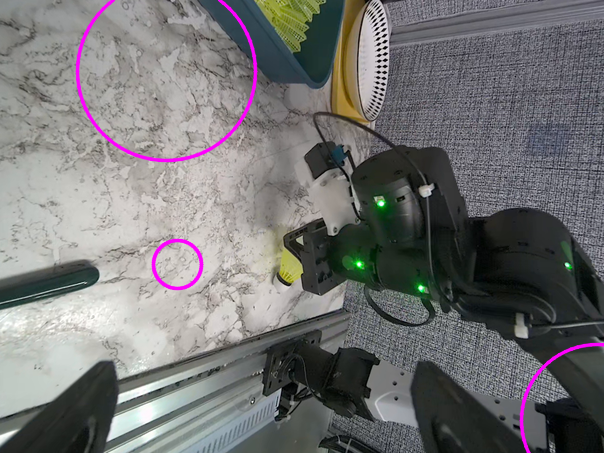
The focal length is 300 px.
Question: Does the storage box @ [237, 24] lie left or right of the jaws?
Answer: Left

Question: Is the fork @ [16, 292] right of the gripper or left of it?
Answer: Left

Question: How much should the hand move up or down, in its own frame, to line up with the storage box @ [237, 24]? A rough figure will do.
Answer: 10 cm up

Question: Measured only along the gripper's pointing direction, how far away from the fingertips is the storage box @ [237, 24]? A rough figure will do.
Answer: About 26 cm

